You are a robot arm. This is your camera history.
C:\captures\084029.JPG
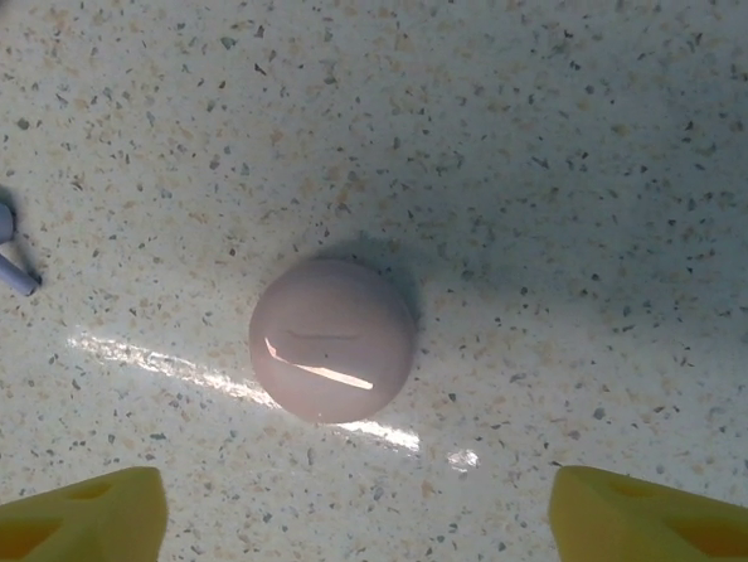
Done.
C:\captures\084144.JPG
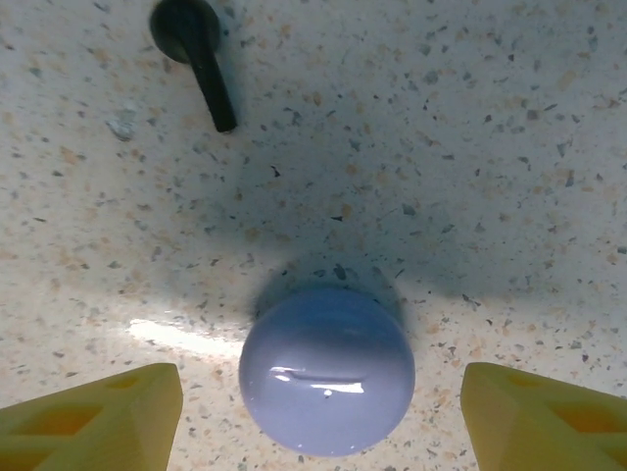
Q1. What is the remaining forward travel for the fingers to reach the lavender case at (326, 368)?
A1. 0.2 inches

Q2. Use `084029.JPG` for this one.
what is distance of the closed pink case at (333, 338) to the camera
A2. 5.4 inches

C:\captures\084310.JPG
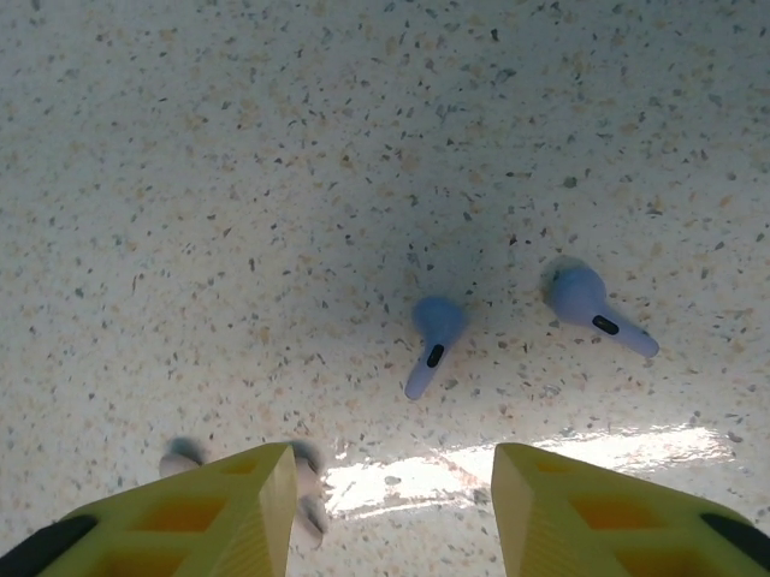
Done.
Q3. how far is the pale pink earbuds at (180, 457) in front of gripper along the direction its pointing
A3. 2.2 inches

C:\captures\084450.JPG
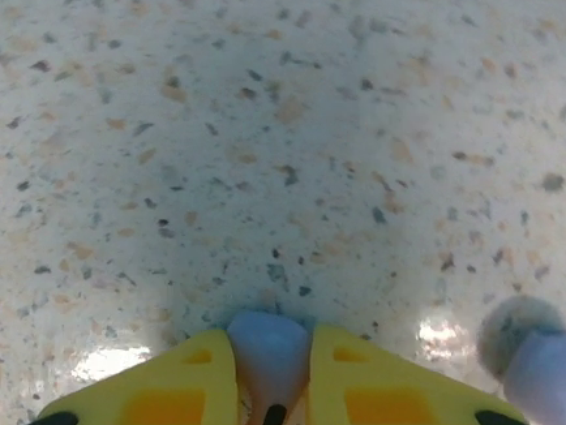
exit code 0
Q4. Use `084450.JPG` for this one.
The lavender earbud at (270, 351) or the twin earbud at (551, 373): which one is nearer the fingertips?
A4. the lavender earbud

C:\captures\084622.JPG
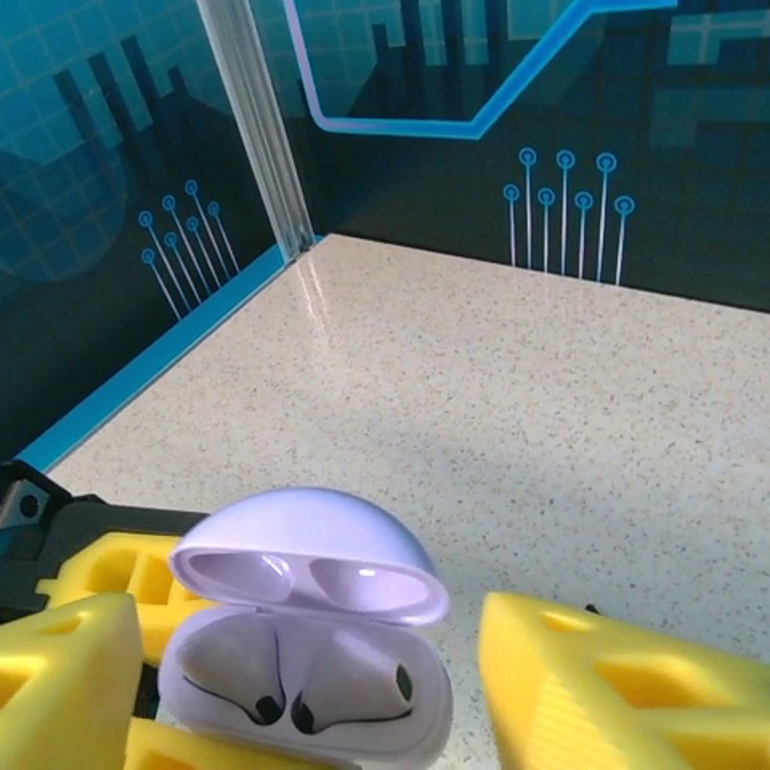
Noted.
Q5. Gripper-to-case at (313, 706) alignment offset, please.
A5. 0.0 inches right, then 0.6 inches down

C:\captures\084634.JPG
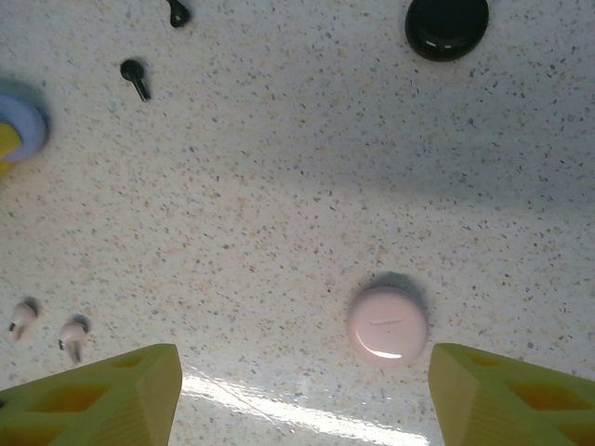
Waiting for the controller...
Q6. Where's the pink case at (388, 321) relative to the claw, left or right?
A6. right

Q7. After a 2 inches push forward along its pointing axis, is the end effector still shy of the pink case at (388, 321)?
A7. yes

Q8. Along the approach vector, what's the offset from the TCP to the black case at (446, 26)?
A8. 7.2 inches

